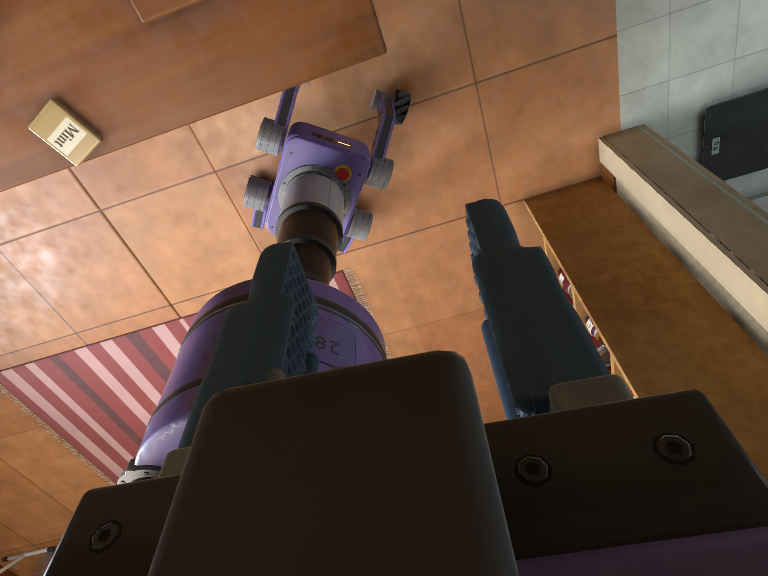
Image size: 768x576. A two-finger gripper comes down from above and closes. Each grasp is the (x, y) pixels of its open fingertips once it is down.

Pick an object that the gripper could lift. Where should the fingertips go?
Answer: [[52, 150], [84, 113]]

